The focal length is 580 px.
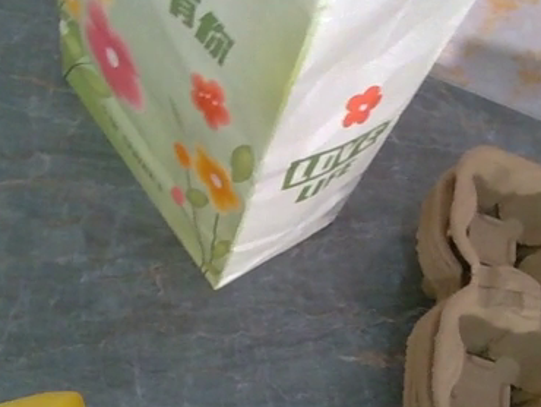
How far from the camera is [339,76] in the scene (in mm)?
251

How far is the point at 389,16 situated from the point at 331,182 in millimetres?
127

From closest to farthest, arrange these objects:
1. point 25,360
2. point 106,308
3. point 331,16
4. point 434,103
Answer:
point 331,16, point 25,360, point 106,308, point 434,103

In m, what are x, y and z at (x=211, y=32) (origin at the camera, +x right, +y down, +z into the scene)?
(-0.025, -0.074, 0.252)

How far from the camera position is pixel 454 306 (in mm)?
331

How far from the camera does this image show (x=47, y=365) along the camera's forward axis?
34.3 cm

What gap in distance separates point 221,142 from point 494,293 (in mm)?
193

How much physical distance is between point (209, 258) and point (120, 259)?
6.1cm

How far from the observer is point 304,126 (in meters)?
0.268

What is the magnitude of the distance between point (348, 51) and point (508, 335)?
0.732 feet

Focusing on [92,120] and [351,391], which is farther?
[92,120]

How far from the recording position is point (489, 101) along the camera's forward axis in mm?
573

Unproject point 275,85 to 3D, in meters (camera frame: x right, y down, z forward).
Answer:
(0.003, -0.048, 0.236)

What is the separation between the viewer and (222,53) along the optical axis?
0.828ft

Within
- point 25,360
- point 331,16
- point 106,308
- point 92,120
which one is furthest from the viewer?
point 92,120

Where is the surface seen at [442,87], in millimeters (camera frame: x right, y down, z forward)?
(173, -117, 565)

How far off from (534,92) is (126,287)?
46.1 cm

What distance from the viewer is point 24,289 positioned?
36.4cm

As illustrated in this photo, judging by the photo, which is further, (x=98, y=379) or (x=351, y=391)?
(x=351, y=391)

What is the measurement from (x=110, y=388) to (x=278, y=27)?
9.27 inches

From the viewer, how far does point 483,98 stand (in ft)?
1.876

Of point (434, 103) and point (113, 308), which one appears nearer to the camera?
point (113, 308)

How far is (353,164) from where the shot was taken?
0.347 m
